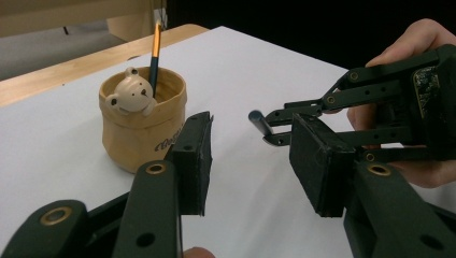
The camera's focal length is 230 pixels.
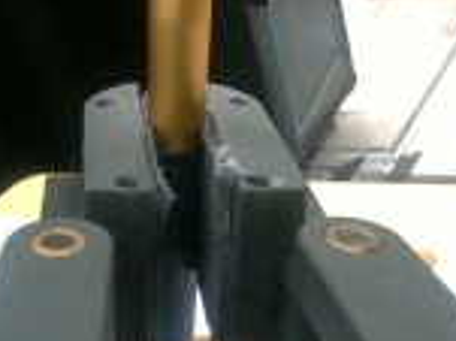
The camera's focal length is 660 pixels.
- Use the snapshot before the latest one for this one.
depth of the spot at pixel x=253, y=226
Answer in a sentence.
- Measured from the camera, the spot at pixel x=253, y=226 is 20.7 cm away.
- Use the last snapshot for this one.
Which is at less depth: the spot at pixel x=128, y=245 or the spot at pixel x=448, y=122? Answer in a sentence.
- Between the spot at pixel x=448, y=122 and the spot at pixel x=128, y=245, the nearer to the camera turns out to be the spot at pixel x=128, y=245.
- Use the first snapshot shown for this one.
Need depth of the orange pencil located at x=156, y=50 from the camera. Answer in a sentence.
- Measured from the camera, the orange pencil located at x=156, y=50 is 23.5 cm away.
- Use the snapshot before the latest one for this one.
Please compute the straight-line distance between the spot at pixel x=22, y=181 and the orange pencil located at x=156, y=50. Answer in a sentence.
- The actual distance between the spot at pixel x=22, y=181 and the orange pencil located at x=156, y=50 is close to 17.3 cm.
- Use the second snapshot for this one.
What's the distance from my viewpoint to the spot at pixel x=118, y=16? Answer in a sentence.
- Relative to the camera, the spot at pixel x=118, y=16 sits at a depth of 140.6 cm.
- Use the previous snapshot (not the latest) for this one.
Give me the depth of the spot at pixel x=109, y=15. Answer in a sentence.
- The spot at pixel x=109, y=15 sits 150.4 cm from the camera.
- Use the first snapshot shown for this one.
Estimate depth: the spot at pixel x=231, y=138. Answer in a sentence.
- The camera is separated from the spot at pixel x=231, y=138 by 28.9 cm.
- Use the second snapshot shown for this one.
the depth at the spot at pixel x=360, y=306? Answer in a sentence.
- The estimated depth of the spot at pixel x=360, y=306 from the camera is 6.8 cm.
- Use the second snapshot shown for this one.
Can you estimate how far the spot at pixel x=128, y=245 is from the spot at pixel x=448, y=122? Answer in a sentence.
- The segment joining the spot at pixel x=448, y=122 and the spot at pixel x=128, y=245 has a length of 201.9 cm.
